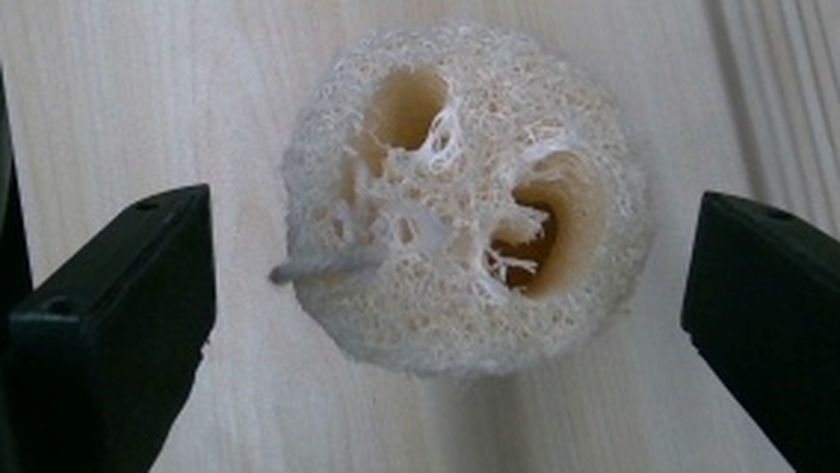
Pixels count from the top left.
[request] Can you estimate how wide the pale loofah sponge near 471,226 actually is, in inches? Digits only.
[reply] 2.3
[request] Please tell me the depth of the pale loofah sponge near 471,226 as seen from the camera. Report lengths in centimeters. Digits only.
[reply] 9.9
